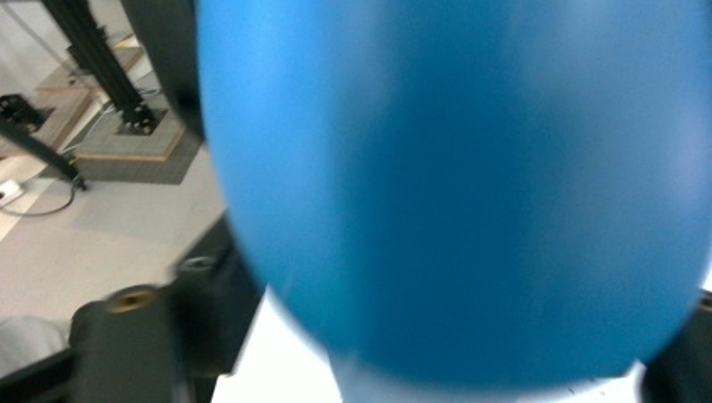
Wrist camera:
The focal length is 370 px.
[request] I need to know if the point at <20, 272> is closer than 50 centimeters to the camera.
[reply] Nope
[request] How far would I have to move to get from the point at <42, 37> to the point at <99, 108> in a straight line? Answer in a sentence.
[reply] The vector from the point at <42, 37> to the point at <99, 108> has a length of 610 millimeters.
